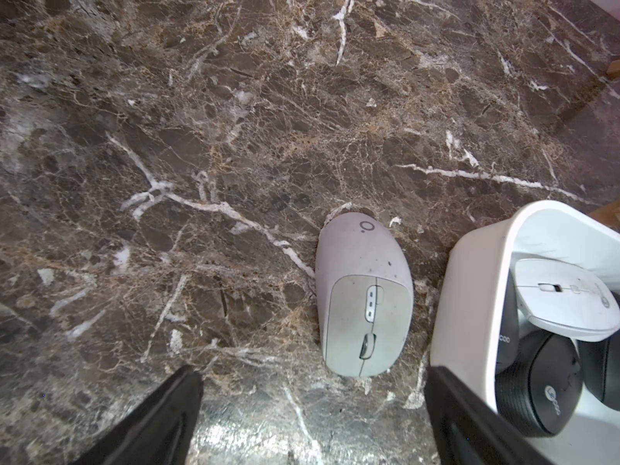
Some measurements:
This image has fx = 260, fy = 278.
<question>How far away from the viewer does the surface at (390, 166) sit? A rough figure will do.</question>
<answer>227 mm.</answer>
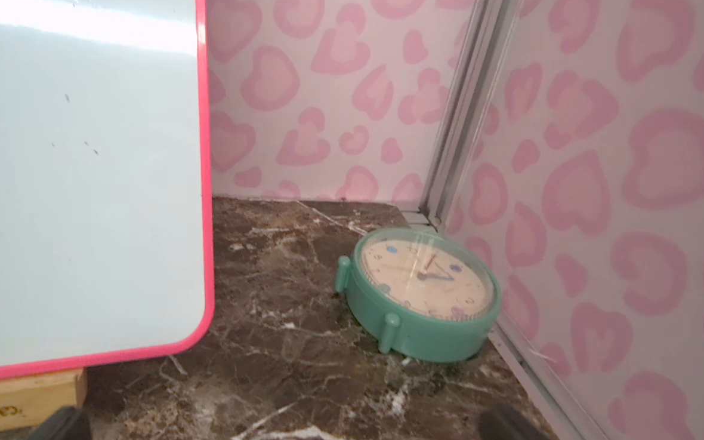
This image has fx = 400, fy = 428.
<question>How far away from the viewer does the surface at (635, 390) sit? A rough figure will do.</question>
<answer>368 mm.</answer>
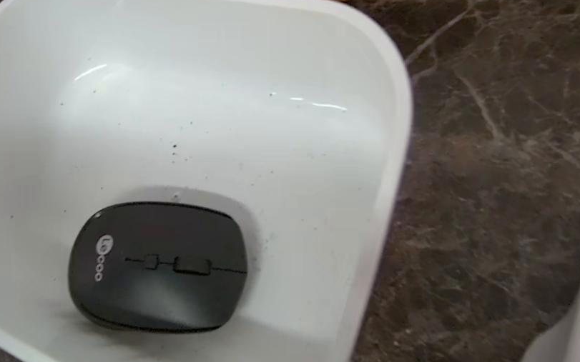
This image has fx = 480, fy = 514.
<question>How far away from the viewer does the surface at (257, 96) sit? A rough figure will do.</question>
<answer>267 mm.</answer>
